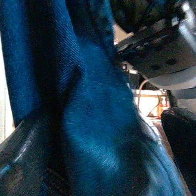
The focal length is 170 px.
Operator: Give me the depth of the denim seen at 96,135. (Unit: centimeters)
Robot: 8.6 centimeters.
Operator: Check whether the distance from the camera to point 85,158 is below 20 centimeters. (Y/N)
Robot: Y.
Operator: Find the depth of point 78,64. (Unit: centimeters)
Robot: 7.5 centimeters.
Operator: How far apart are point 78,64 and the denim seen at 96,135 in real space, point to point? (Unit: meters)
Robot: 0.037 meters.
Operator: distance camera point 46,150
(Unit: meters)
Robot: 0.076 meters.
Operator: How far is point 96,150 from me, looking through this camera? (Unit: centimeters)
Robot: 7.9 centimeters.
